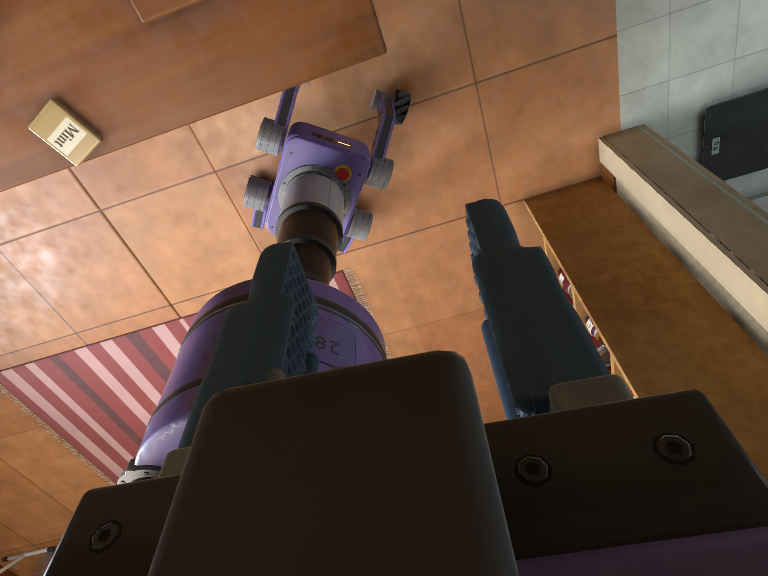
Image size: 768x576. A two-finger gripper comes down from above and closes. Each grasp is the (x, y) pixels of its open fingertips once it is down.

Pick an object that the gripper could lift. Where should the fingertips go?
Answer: [[52, 150], [84, 113]]

